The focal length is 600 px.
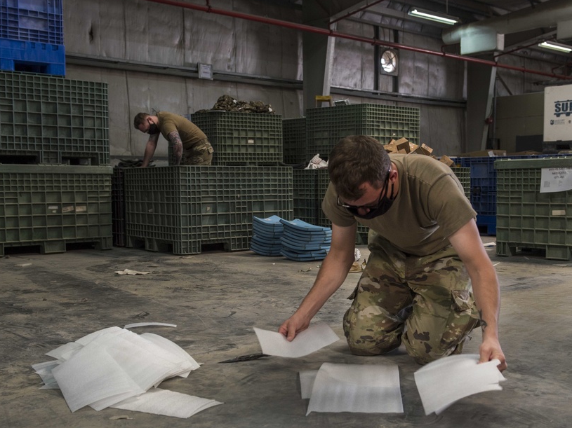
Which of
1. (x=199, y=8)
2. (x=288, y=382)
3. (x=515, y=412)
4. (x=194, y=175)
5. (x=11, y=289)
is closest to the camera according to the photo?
(x=515, y=412)

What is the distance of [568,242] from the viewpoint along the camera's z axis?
6734mm

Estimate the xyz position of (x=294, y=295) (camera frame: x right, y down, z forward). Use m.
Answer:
(0.07, 0.66, 4.92)

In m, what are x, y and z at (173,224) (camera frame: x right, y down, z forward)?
(-1.44, 0.13, 7.70)

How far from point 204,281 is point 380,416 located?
347 centimetres

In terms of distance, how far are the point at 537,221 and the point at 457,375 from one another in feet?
17.6

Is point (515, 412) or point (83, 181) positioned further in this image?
point (83, 181)

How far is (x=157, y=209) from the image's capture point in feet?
26.3

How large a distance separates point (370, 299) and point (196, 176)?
486 centimetres

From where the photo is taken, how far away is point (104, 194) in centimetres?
826

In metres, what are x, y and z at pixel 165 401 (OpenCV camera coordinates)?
(-0.50, 0.77, 2.49)

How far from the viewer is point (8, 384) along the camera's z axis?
278cm

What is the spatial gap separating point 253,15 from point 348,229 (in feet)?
41.1

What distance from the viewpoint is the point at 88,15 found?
480 inches

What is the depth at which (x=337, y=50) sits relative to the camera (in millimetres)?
16322

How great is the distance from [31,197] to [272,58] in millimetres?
8761

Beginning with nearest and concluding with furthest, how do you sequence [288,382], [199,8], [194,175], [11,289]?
[288,382]
[11,289]
[194,175]
[199,8]

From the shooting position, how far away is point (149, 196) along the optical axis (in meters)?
8.13

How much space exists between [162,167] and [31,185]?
1.63m

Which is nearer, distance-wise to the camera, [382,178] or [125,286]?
[382,178]

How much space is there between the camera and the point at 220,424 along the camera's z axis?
2.29m

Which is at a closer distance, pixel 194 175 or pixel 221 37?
pixel 194 175

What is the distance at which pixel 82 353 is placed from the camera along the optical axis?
111 inches
